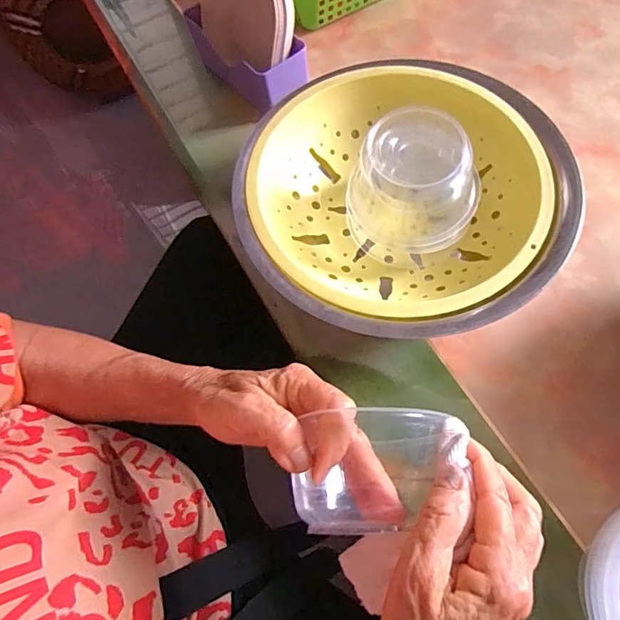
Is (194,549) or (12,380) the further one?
(194,549)

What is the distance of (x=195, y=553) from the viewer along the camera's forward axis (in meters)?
0.39

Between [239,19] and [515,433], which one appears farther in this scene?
[239,19]

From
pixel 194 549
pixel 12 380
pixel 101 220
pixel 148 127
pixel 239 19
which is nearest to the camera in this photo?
pixel 12 380

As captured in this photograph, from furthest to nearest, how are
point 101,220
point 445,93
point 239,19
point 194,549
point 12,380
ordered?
1. point 101,220
2. point 239,19
3. point 445,93
4. point 194,549
5. point 12,380

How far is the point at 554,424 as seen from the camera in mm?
354

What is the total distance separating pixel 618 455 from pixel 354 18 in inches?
22.26

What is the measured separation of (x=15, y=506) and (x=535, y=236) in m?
0.38

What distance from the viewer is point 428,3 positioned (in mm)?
570

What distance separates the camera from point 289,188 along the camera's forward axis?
442 millimetres

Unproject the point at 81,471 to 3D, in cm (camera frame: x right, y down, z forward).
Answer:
(-14.1, 10.1, 30.9)

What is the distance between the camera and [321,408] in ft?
0.85

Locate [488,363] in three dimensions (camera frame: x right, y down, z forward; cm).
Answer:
(15.0, 4.4, 37.7)

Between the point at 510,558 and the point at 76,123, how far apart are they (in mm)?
1501

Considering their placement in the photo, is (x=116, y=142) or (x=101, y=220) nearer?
(x=116, y=142)

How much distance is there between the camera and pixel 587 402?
14.02 inches

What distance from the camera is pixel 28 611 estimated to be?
0.24 m

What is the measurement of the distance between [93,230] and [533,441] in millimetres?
1551

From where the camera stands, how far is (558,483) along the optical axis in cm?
33.6

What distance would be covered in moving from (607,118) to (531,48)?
0.13 meters

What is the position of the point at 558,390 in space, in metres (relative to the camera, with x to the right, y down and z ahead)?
(0.203, 0.064, 0.363)

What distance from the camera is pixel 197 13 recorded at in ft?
1.79

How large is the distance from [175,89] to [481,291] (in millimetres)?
723
